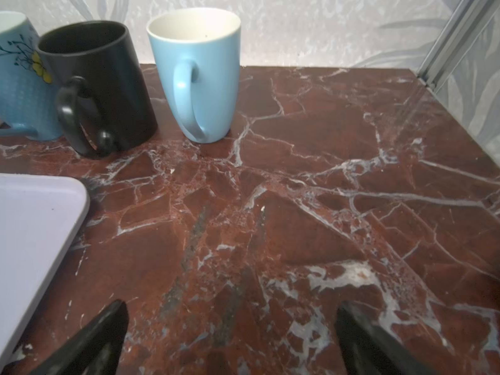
The patterned blue mug at <1, 74>: how far above or below the gripper axis, as the wrist camera sees it?
=> Up: 8.9 centimeters.
The black mug at <105, 84>: how far above or below the gripper axis, as the wrist camera sees it?
=> Up: 8.0 centimeters.
The light blue mug at <199, 71>: how far above or below the gripper axis, as the wrist camera sees it?
=> Up: 9.0 centimeters.
If the gripper moves 9 centimeters in the direction it points, is it still short of the black mug at <105, 84>, or not? Reply YES or NO.
=> YES.
